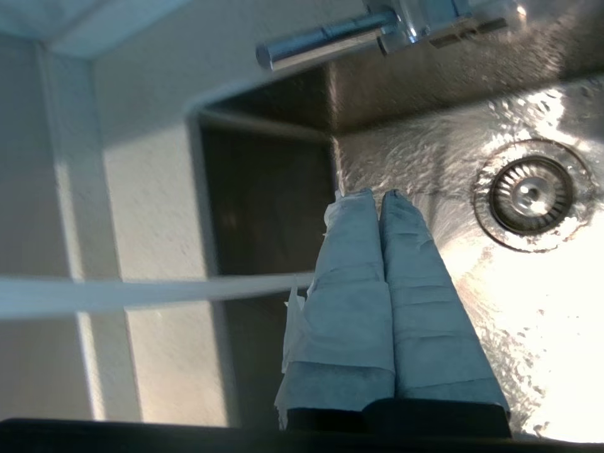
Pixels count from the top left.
camera to the drain strainer at <530, 195> distance pls
Measure in centimetres. Roughly is fine. 41 cm.
what is distance of the spot at <266, 21> to the camera
Measure in centimetres. Roughly is fine. 28 cm.
distance camera the spot at <185, 272>
Measure in centimetres. Roughly is fine. 39 cm.
I need to know which is nearer the camera, the spot at <405, 87> or the spot at <38, 97>. The spot at <405, 87>.
Checking: how far is the spot at <2, 121> from my camera right now? Measure in centimetres. Roughly is fine. 42 cm.
